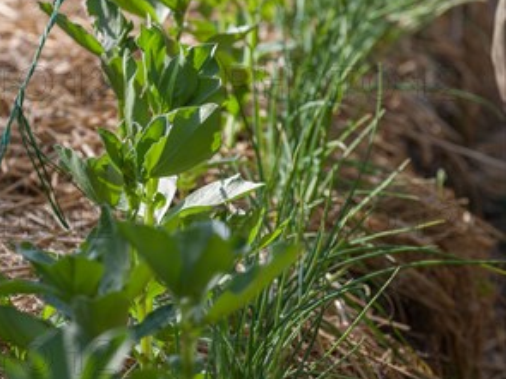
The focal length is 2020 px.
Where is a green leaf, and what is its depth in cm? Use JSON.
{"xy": [249, 285], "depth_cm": 131.5}
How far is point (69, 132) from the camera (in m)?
2.129
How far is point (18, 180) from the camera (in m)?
2.020
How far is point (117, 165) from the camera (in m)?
1.567
